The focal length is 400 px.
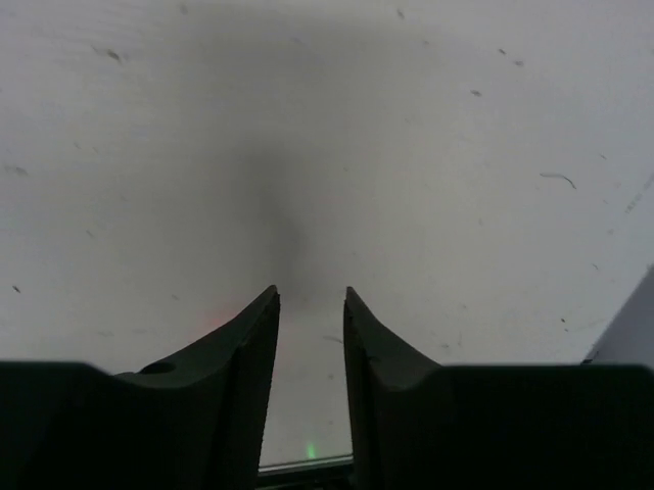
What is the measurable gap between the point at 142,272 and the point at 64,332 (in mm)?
56

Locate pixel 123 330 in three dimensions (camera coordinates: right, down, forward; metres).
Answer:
(-0.110, 0.043, 0.214)

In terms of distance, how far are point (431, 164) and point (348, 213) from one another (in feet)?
0.16

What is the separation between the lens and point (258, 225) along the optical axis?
19.7 centimetres

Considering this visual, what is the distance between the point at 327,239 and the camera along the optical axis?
0.21 metres

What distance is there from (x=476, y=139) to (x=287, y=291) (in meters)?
0.13

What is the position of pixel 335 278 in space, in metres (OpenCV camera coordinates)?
(0.005, 0.015, 0.227)

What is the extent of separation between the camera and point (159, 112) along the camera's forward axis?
15.8 cm

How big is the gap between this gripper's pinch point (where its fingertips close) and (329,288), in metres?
0.08

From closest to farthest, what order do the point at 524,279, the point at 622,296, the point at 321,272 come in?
the point at 321,272
the point at 524,279
the point at 622,296

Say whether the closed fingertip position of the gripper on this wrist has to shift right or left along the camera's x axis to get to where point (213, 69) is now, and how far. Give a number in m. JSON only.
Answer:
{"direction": "left", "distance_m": 0.038}

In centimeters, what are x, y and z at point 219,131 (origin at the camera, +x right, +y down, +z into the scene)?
(-4.5, -5.0, 16.8)

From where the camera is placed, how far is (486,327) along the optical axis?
28.5 cm

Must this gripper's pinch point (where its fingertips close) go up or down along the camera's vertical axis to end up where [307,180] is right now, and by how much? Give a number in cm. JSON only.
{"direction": "up", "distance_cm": 5.0}

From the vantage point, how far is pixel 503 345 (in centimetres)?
30.3

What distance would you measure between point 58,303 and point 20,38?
119 millimetres

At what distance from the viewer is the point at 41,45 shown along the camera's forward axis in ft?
0.45

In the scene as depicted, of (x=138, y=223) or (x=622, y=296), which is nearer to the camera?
(x=138, y=223)

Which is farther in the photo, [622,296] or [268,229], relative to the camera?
[622,296]

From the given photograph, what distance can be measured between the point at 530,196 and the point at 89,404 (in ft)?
0.79

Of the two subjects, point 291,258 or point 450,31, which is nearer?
point 450,31

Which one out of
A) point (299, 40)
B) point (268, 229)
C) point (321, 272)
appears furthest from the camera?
point (321, 272)

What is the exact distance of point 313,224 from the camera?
0.669 ft

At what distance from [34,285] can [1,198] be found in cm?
4.6

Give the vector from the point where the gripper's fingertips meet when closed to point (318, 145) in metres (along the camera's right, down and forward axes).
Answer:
(0.002, -0.064, 0.031)

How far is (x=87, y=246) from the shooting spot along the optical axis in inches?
7.20

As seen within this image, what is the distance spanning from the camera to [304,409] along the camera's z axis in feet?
0.96
